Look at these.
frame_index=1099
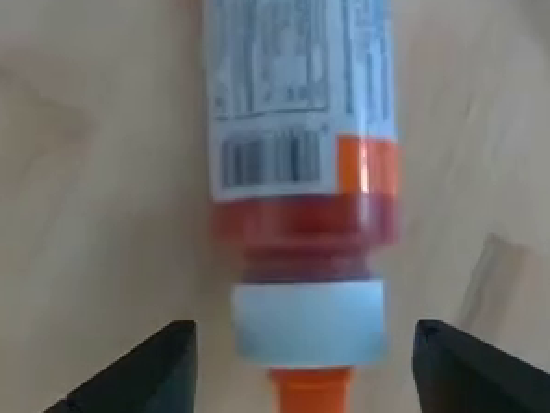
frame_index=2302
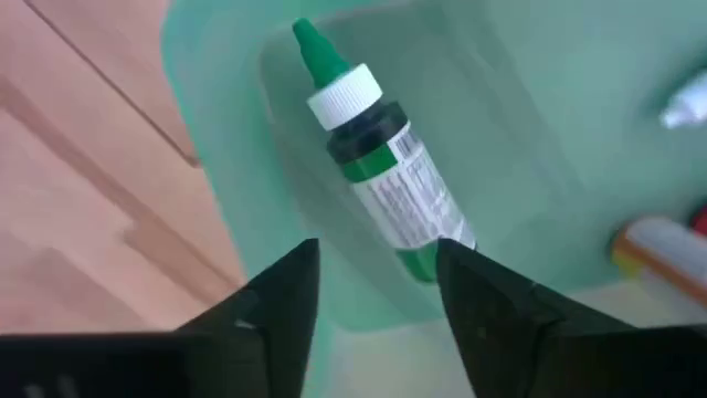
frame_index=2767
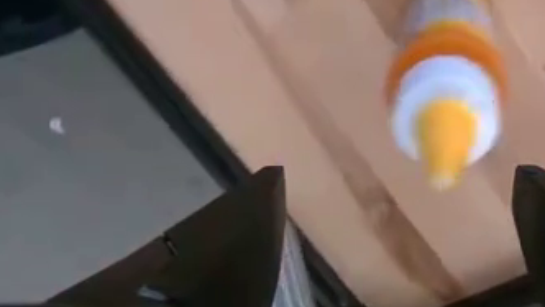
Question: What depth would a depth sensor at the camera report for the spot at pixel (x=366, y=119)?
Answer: 243 millimeters.

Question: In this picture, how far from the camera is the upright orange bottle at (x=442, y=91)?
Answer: 127 millimeters.

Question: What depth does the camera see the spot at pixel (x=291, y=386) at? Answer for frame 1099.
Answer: 104 millimeters.

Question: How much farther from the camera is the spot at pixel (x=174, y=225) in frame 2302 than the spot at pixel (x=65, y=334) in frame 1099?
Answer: 65 millimeters.

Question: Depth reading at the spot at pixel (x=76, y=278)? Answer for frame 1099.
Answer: 120 millimeters.

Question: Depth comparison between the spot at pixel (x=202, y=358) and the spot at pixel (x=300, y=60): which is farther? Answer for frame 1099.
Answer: The spot at pixel (x=202, y=358).

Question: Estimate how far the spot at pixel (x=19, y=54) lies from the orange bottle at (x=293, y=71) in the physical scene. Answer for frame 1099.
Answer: 59 millimeters.

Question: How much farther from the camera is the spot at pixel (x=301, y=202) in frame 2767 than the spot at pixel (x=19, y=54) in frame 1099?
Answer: 156 millimeters.

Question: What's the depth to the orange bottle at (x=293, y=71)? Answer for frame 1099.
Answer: 99 millimeters.

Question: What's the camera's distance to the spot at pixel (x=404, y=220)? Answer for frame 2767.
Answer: 265 millimeters.

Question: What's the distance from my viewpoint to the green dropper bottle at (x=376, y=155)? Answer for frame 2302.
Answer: 124 millimeters.

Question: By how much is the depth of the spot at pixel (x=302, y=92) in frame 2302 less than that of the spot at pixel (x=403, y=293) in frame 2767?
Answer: 127 millimeters.

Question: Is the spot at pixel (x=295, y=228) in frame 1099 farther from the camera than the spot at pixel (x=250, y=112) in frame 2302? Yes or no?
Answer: No.

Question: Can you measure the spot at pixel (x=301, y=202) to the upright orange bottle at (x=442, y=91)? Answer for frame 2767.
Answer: 158 millimeters.

